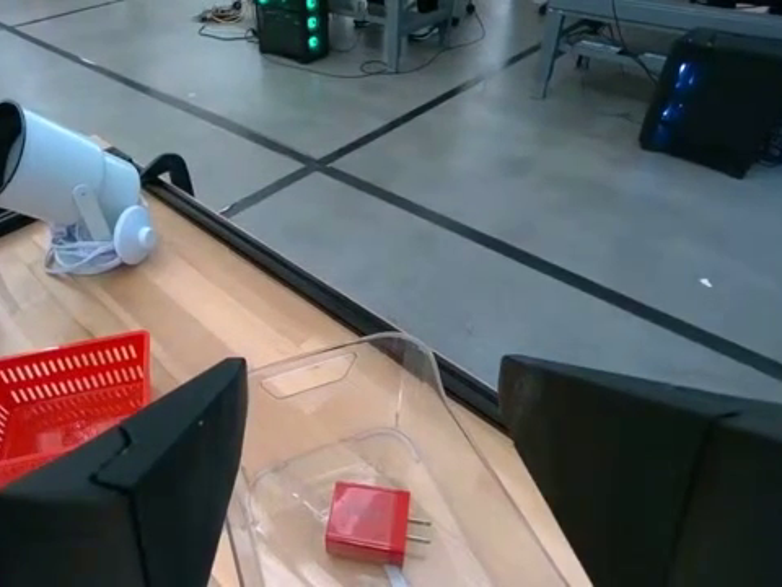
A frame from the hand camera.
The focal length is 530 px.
Q: Estimate the distance between the fingertips and the red plug. Report lengths in inches. Answer in JSON.
A: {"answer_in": 11.7}
